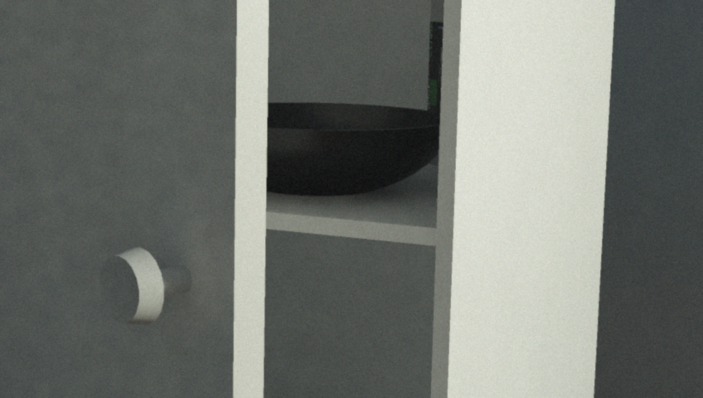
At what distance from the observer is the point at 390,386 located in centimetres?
94.5

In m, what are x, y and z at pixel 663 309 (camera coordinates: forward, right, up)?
(1.736, 0.395, -0.140)

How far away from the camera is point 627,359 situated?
6.012 feet

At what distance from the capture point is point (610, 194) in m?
1.868

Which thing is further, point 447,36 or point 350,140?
point 350,140

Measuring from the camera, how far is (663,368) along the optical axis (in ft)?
5.705

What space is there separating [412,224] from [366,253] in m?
0.340

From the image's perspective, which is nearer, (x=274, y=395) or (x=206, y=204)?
(x=206, y=204)

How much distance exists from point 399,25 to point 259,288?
17.69 inches

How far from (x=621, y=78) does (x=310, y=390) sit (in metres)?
0.990

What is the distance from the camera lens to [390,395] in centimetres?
94.6

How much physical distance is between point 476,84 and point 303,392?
426mm

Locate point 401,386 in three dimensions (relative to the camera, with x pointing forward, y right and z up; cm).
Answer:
(94.2, 3.4, -12.9)

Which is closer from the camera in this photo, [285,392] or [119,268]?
[119,268]

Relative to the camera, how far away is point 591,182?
2.727 feet

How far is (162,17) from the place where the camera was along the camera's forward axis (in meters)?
0.493

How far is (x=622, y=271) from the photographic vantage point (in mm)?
1840

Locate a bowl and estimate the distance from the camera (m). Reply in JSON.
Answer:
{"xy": [346, 151], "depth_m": 0.631}
